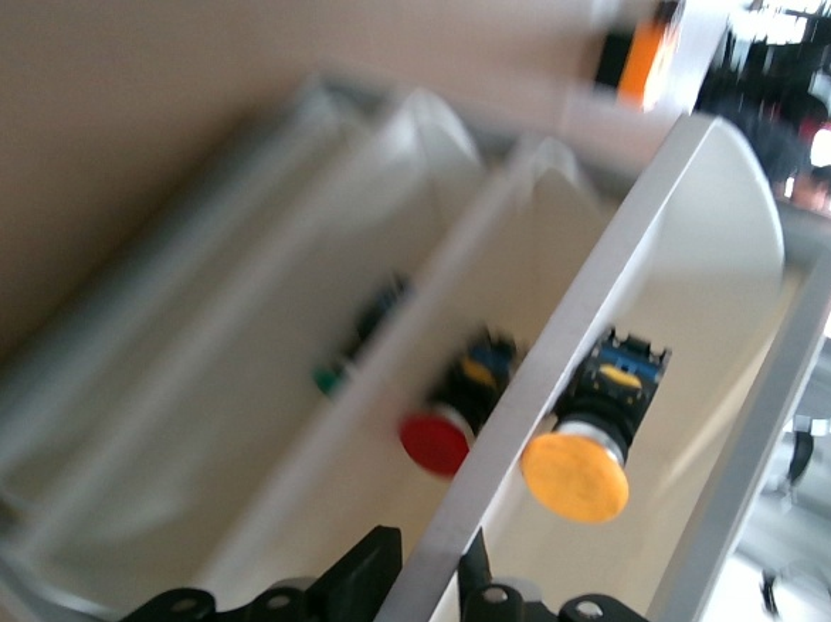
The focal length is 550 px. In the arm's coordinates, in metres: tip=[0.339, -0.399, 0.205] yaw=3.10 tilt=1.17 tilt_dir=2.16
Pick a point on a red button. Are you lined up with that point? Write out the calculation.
Red button: pixel (433, 442)
Going straight down, the gripper lands at: (38, 272)
Gap right in the image ≈ 0.052 m
Gap up in the image ≈ -0.054 m
Image right, in the arm's axes = (cos(yaw), sin(yaw)) = (cos(3.10), sin(3.10)) = (-0.999, 0.042)
Image up, in the arm's axes = (-sin(yaw), cos(yaw)) = (-0.042, -0.999)
Move = gap right · image right + gap up · image up = 0.052 · (-0.999, 0.042) + (-0.054) · (-0.042, -0.999) = (-0.050, 0.056) m
Goal = tip + move = (0.339, -0.399) + (-0.050, 0.056) = (0.289, -0.343) m
Length of the move = √((-0.050)² + 0.056²) = 0.075 m
Lined up (within 0.02 m)? 0.075 ≥ 0.02, so no
